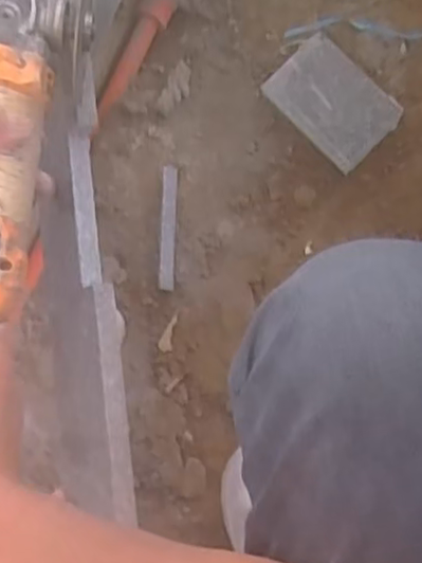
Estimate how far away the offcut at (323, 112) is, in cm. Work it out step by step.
Edge pixels: (289, 57), (377, 144)
Actual span ≈ 12.1 cm
Span in the image = √((377 − 289)² + (144 − 57)²) = 124 px
Focal length ≈ 680 px
Depth = focal length × actual span / span in the image = 680 × 12.1 / 124 = 66.4 cm
